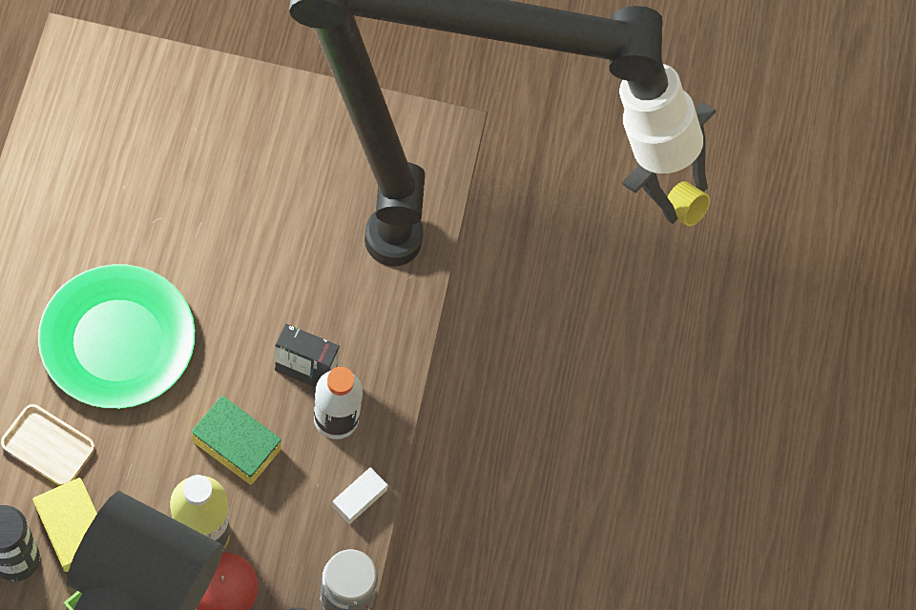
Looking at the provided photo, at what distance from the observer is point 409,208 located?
85.84 inches

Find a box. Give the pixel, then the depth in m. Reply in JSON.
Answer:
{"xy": [304, 355], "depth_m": 2.175}

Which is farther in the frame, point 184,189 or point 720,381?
point 720,381

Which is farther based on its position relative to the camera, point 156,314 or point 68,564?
point 156,314

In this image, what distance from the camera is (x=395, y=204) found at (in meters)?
2.18

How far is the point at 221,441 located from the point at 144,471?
0.10m

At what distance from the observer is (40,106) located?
2.36 meters

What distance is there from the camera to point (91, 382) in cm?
222.3

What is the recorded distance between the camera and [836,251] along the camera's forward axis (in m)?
3.27

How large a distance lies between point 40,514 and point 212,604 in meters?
0.23

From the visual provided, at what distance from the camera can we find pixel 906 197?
10.900ft

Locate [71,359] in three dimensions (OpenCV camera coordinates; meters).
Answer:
(-0.459, 0.065, 2.232)

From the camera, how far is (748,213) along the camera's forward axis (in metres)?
3.28

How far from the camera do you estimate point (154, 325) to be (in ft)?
7.42

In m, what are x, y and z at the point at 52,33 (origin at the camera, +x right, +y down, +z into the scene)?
(-0.518, -0.347, 2.403)

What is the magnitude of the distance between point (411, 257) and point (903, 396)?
3.933 ft

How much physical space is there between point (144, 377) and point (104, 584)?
0.73m
